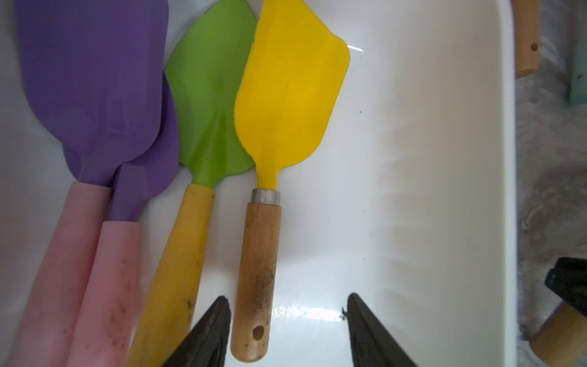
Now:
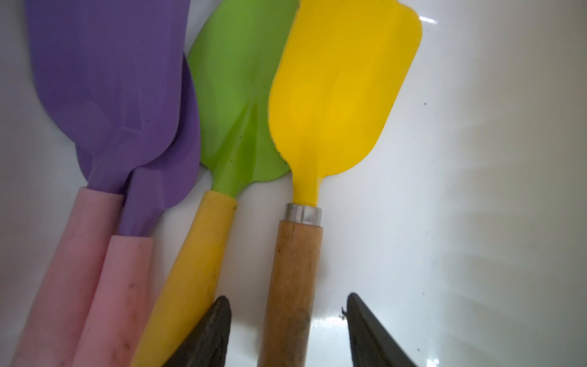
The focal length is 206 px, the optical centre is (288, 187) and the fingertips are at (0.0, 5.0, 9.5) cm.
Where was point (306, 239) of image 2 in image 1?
[268, 215]
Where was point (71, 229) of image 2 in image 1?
[66, 216]
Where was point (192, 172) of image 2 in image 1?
[172, 166]
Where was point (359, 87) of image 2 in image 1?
[306, 100]
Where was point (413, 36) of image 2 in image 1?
[344, 60]
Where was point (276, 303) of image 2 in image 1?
[246, 266]
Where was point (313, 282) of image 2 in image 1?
[276, 247]
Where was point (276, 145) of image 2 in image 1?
[241, 143]
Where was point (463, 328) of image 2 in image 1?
[395, 283]
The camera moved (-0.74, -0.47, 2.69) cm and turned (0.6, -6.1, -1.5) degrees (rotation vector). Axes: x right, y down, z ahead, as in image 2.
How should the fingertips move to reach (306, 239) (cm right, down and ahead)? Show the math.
Match in image 1: (268, 215)
Lens distortion: small
Corrected for the turn = (268, 215) rotated by (-0.6, 6.1, 1.5) degrees = (289, 217)
Disparity in y = 217 - 239 = -22 px
Pixels from centre = 217 - 187 = 30 px
Depth = (focal length × move down - pixels from centre × move ahead) / disparity = (206 × (-0.47) - 30 × 2.69) / (-22) = (-96.82 - 80.7) / (-22) = -177.52 / (-22) = 8.1 cm
Right of the camera = (x - centre x) × depth / focal length = (306 - 288) × 8.1 / 206 = 0.7 cm
Down from the camera = (y - centre y) × depth / focal length = (239 - 187) × 8.1 / 206 = 2.0 cm
From the fingertips = (right, down, depth) - fingertips = (0.7, 2.0, 8.1) - (0.0, 5.0, 9.5) = (0.7, -3.0, -1.4) cm
If I closed now, would that point be between the fingertips? no
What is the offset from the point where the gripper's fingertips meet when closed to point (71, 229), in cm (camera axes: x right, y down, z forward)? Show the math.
Match in image 1: (66, 216)
Lens distortion: small
Corrected for the turn = (66, 216) rotated by (-0.6, 6.1, 1.5) degrees = (108, 210)
Disparity in x = 108 - 71 = 37 px
Pixels from centre = 108 - 288 = -180 px
Depth = (focal length × move right - pixels from centre × move ahead) / disparity = (206 × (-0.74) - (-180) × 2.69) / 37 = (-152.44 - (-484.2)) / 37 = 331.76 / 37 = 9.0 cm
Right of the camera = (x - centre x) × depth / focal length = (71 - 288) × 9.0 / 206 = -9.5 cm
Down from the camera = (y - centre y) × depth / focal length = (229 - 187) × 9.0 / 206 = 1.8 cm
From the fingertips = (right, down, depth) - fingertips = (-9.5, 1.8, 9.0) - (0.0, 5.0, 9.5) = (-9.5, -3.2, -0.5) cm
If I closed now, would that point be between the fingertips? no
